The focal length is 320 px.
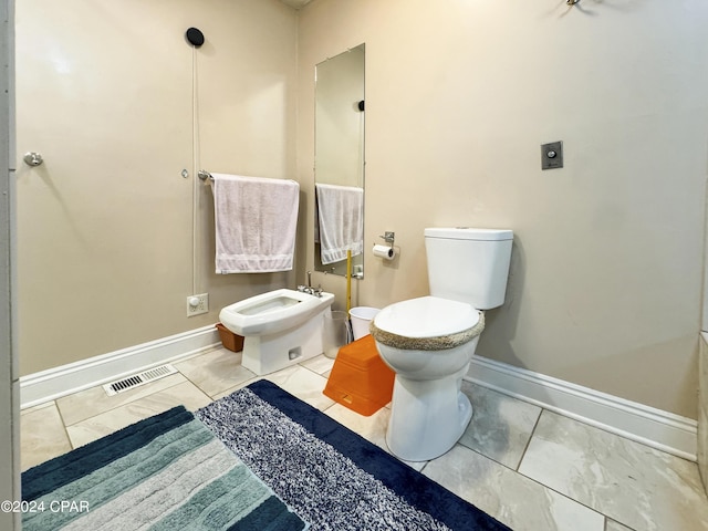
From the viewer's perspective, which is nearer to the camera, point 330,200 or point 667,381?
point 667,381

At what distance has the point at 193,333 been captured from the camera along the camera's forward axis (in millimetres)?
1892

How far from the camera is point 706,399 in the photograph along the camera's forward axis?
0.99 meters

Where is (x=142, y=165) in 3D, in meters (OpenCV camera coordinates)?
(-1.09, -0.51, 1.63)

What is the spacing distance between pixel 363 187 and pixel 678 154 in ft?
4.46

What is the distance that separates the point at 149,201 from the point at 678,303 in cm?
234

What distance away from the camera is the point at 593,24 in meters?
1.20

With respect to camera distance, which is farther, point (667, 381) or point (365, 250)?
point (365, 250)

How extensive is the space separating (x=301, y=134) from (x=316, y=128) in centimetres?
15

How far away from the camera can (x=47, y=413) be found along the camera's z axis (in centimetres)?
134

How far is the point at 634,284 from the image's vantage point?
119 centimetres

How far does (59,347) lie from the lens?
1.45m

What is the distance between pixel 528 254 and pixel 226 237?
5.23 ft

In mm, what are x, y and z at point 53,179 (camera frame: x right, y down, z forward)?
(-1312, -374, 1383)

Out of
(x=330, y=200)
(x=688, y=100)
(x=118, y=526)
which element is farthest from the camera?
(x=330, y=200)

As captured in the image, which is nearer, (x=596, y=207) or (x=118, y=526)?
(x=118, y=526)

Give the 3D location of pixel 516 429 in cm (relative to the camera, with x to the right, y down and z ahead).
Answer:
(65, 66, 127)

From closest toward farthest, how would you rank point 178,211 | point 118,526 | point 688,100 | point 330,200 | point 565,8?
1. point 118,526
2. point 688,100
3. point 565,8
4. point 178,211
5. point 330,200

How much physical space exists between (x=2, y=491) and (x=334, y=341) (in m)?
1.51

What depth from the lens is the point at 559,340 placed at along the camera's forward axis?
136 cm

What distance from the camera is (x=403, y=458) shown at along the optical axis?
1108mm

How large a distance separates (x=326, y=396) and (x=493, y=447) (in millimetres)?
716

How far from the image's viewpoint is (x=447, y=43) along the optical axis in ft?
5.07
